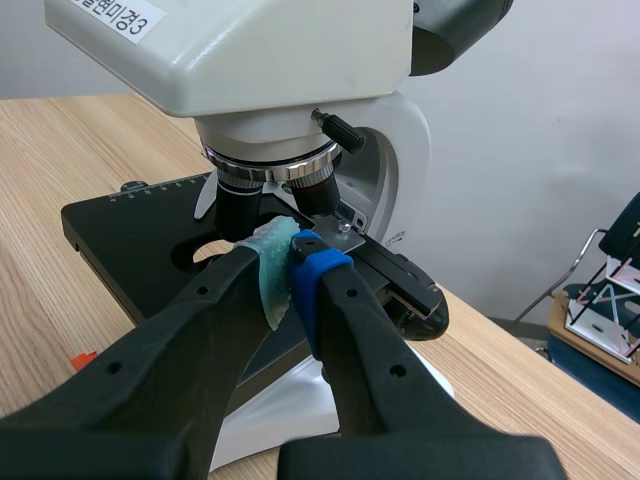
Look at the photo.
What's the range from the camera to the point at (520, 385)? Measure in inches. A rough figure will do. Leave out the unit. 17
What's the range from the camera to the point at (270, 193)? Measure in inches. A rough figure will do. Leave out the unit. 10
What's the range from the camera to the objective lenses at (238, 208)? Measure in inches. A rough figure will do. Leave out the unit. 7
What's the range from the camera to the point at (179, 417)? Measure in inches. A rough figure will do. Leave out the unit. 3
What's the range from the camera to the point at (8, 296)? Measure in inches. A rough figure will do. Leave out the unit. 14
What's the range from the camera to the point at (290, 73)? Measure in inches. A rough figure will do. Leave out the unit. 5
